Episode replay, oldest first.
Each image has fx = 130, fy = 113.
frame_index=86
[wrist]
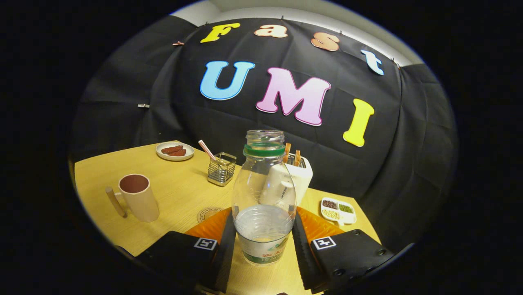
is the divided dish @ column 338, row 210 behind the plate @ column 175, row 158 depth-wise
no

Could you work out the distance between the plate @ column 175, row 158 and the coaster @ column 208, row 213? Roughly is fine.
379 mm

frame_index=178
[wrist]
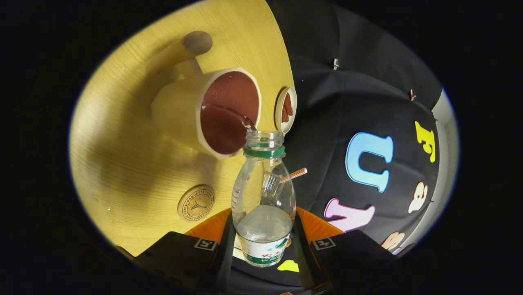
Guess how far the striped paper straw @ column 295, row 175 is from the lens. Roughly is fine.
292 mm

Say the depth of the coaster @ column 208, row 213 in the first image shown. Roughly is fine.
265 mm

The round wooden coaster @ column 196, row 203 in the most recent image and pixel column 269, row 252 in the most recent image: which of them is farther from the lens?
the round wooden coaster @ column 196, row 203 in the most recent image

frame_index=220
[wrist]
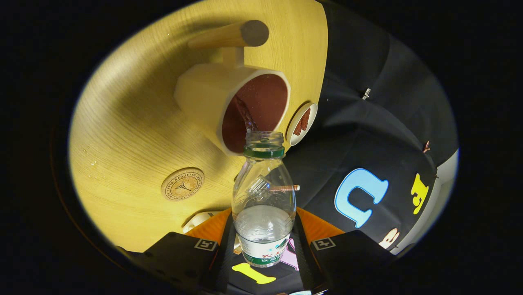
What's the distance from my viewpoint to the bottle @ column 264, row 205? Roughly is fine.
95 mm

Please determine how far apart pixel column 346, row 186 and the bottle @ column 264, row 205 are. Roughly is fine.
630 mm

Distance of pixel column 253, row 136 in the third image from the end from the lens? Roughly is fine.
95 mm

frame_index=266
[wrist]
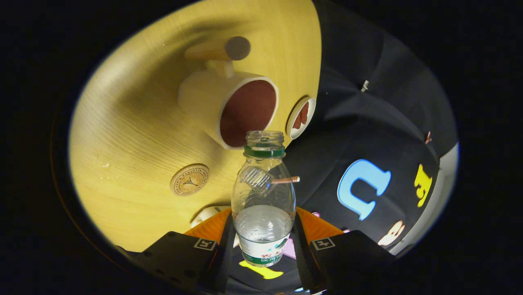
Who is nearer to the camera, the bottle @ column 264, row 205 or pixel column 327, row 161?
the bottle @ column 264, row 205

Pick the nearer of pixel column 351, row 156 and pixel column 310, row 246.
pixel column 310, row 246

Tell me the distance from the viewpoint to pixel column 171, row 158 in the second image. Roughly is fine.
153 mm

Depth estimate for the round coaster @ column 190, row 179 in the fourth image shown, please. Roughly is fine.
235 mm

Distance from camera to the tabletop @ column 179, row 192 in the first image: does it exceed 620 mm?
no

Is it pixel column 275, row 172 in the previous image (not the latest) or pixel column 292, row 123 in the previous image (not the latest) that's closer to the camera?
pixel column 275, row 172 in the previous image (not the latest)

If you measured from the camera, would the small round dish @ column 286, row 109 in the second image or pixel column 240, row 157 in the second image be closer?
pixel column 240, row 157 in the second image

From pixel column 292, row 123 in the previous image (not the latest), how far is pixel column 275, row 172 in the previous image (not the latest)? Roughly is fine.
384 mm

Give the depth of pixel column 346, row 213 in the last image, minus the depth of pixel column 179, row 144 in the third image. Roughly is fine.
343 mm

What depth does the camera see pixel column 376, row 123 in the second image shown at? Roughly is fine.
564 mm

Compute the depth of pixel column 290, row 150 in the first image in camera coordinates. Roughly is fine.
661 mm

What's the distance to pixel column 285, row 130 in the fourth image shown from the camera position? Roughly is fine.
523 mm

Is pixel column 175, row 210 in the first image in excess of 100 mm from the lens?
yes

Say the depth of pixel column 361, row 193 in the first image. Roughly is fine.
663 mm

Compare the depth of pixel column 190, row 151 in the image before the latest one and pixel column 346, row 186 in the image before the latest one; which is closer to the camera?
pixel column 190, row 151 in the image before the latest one

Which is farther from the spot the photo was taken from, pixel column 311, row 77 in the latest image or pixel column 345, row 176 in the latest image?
pixel column 345, row 176 in the latest image

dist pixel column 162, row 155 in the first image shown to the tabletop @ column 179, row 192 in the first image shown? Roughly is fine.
301 mm

